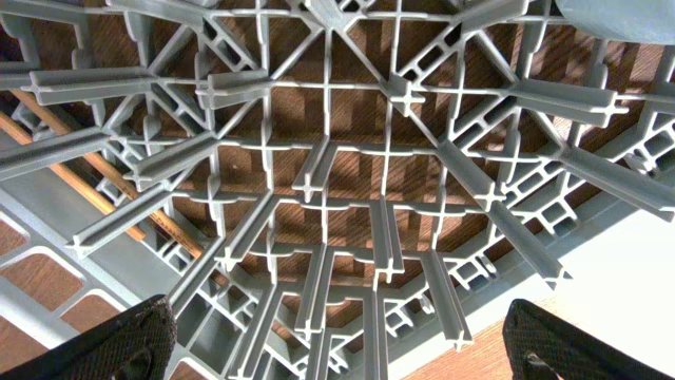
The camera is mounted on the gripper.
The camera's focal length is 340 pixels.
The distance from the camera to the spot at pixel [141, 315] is 0.08 meters.
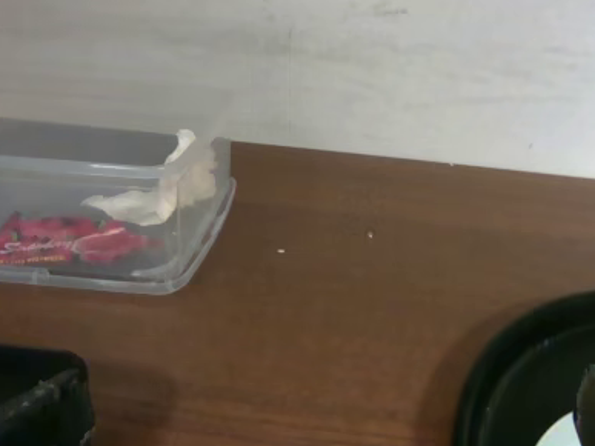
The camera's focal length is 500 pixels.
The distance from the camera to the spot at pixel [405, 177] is 0.58 meters.
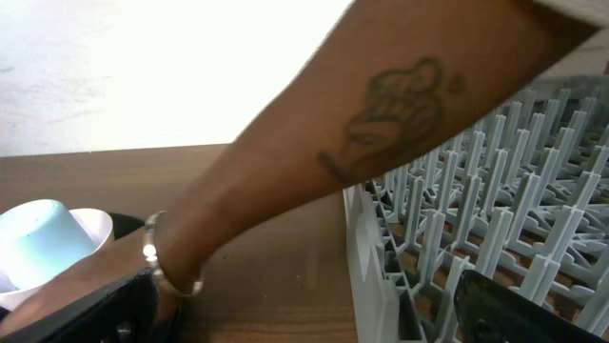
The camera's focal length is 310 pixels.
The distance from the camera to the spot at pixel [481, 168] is 0.43 meters.
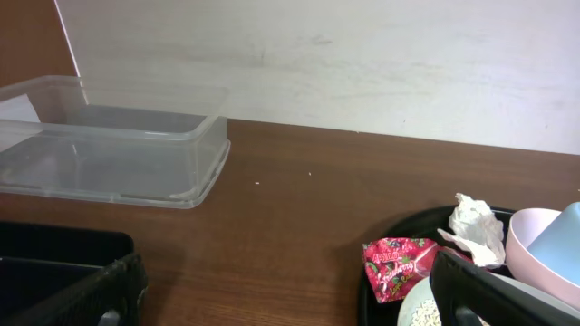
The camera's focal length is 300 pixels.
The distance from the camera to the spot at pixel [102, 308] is 0.07 meters.
